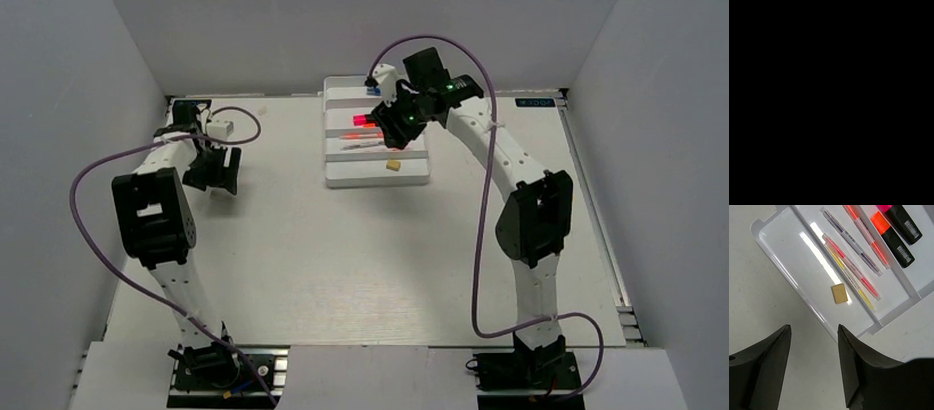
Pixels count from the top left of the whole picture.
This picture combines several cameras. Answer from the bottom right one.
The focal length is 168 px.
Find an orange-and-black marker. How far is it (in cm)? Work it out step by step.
Position in the image: (893, 236)
Endpoints: (874, 214), (909, 264)
Span in pixels = sqrt((909 - 874)**2 + (264 - 214)**2) = 61 px
True span ~ 10.4 cm
Distance from the camera = focal length * true span / span in pixels = 168 * 10.4 / 61 = 28.6 cm
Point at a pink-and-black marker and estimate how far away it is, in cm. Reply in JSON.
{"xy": [900, 218], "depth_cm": 27.3}
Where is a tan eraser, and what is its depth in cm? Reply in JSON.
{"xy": [839, 293], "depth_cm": 29.8}
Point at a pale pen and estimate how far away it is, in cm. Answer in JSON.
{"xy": [850, 240], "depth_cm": 28.7}
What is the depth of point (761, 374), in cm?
7.6
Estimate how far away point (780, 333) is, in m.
0.12
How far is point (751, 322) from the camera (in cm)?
31.5
